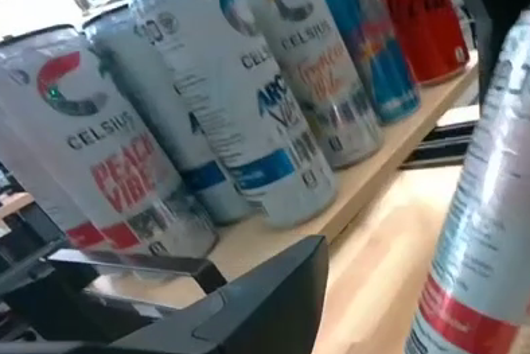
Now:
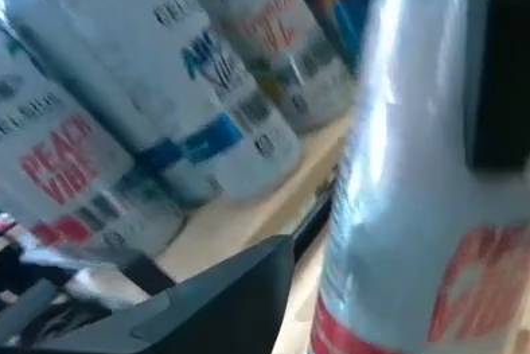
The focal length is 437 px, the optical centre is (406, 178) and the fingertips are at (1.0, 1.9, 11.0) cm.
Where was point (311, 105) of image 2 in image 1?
[345, 146]
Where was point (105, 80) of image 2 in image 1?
[173, 105]
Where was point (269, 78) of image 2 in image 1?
[313, 119]
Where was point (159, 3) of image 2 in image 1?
[245, 50]
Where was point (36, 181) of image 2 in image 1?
[102, 188]
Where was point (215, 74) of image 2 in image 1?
[280, 114]
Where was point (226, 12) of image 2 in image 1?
[286, 59]
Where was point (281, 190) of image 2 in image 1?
[319, 218]
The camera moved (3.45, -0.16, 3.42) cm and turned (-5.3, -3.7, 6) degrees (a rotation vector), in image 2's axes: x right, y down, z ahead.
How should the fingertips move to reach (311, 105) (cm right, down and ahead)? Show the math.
Same point in image 1: (345, 146)
Lens distortion: small
Without the rotation = (345, 146) rotated by (5.3, 3.7, -6) degrees = (368, 111)
Shift in x = 368 - 311 = 57 px
Pixels from centre = 368 - 406 = -38 px
Depth = (focal length * move right - pixels from centre * move ahead) / shift = (437 * 3.45 - (-38) * 3.42) / 57 = (1507.65 - (-129.96)) / 57 = 1637.61 / 57 = 28.7 cm
Right of the camera = (x - centre x) * depth / focal length = (311 - 406) * 28.7 / 437 = -6.2 cm
Down from the camera = (y - centre y) * depth / focal length = (105 - 178) * 28.7 / 437 = -4.8 cm
From the fingertips = (right, down, depth) - fingertips = (-6.2, -4.8, 28.7) - (1.0, 1.9, 11.0) = (-7.2, -6.7, 17.7) cm
Between the fingers? no
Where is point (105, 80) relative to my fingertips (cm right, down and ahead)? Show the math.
Same point in image 1: (173, 105)
Lens distortion: small
Without the rotation = (173, 105) rotated by (5.3, 3.7, -6) degrees = (196, 89)
Shift in x = 196 - 105 = 91 px
Pixels from centre = 196 - 406 = -210 px
Depth = (focal length * move right - pixels from centre * move ahead) / shift = (437 * 3.45 - (-210) * 3.42) / 91 = (1507.65 - (-718.2)) / 91 = 2225.85 / 91 = 24.5 cm
Right of the camera: about -17.1 cm
Down from the camera: about -5.6 cm
From the fingertips = (right, down, depth) - fingertips = (-17.1, -5.6, 24.5) - (1.0, 1.9, 11.0) = (-18.1, -7.5, 13.5) cm
Between the fingers? no
